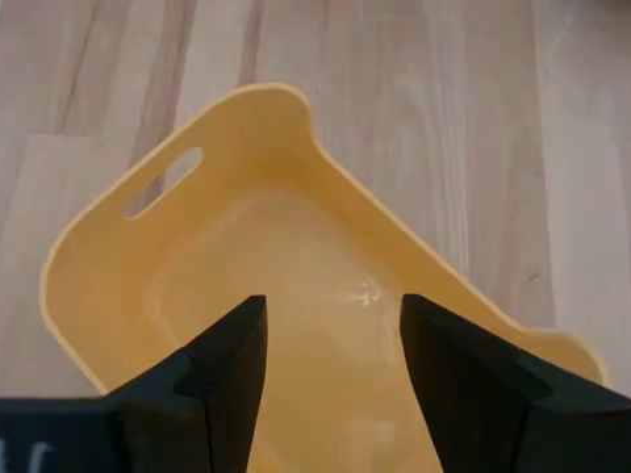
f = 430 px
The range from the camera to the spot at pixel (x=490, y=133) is 27.4 centimeters.
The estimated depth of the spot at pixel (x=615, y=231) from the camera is 26.0 centimeters.
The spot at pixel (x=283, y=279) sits 24.2 centimeters from the camera.
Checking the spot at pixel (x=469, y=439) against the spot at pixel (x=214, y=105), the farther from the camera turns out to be the spot at pixel (x=214, y=105).
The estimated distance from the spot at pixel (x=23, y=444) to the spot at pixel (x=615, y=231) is 30.4 centimeters.
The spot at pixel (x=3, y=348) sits 23.2 centimeters from the camera.
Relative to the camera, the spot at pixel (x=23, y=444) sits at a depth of 3.5 centimeters.
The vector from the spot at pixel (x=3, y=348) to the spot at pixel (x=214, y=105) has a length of 18.8 centimeters.
